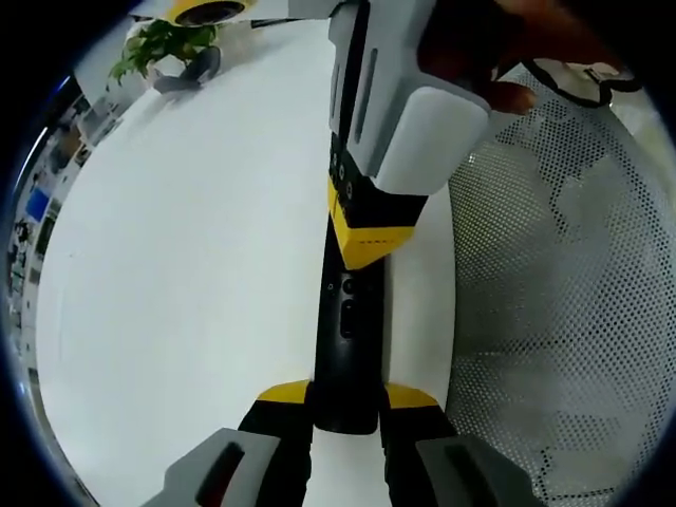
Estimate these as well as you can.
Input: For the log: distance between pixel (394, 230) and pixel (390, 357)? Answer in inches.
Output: Somewhere around 3.5 in.
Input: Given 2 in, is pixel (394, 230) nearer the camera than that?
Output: no
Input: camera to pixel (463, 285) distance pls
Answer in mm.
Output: 147 mm from the camera.
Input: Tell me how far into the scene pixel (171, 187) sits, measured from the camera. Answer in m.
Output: Somewhere near 0.177 m.
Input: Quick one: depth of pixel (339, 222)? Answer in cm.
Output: Depth: 8.8 cm.
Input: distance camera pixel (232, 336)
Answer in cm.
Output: It's 13.5 cm away.
